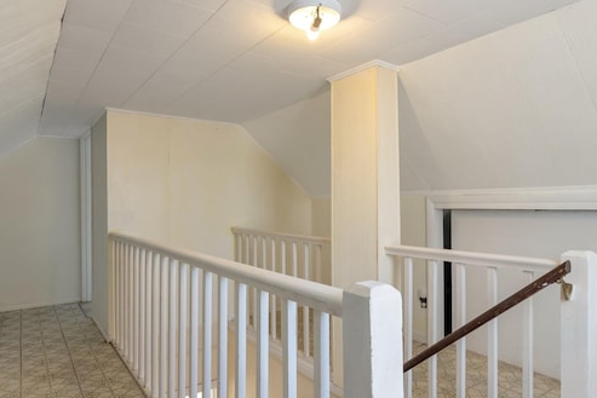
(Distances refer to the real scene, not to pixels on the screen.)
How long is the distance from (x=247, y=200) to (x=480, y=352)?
2.63 meters

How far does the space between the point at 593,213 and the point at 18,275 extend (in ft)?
18.1

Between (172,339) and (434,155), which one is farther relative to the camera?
(434,155)

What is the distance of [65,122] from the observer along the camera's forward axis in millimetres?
3896

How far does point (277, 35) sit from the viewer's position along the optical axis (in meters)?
2.06

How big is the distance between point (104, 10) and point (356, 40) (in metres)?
1.26

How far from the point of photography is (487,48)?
7.13 feet

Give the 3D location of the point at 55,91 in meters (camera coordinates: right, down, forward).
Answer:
(-1.81, -0.80, 2.85)

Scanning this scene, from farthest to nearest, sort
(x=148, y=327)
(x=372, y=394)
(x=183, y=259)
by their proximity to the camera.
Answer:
1. (x=148, y=327)
2. (x=183, y=259)
3. (x=372, y=394)

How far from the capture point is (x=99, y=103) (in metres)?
3.23

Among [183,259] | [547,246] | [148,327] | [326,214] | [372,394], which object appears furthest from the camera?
[326,214]

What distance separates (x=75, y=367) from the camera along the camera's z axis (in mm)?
2780

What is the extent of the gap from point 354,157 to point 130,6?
154 centimetres

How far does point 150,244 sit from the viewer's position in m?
2.28

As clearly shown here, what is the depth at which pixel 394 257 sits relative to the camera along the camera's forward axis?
2.52m

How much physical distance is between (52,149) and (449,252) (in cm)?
457

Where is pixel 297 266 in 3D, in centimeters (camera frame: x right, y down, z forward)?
(-1, 61, 348)

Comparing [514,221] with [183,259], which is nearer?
[183,259]

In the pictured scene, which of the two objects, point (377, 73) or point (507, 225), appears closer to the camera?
point (377, 73)

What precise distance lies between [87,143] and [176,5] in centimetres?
349

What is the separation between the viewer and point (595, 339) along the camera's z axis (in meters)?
1.56

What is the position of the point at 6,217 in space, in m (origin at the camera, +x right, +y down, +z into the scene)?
(-3.30, 0.21, 4.32)

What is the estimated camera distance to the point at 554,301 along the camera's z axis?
2.81m
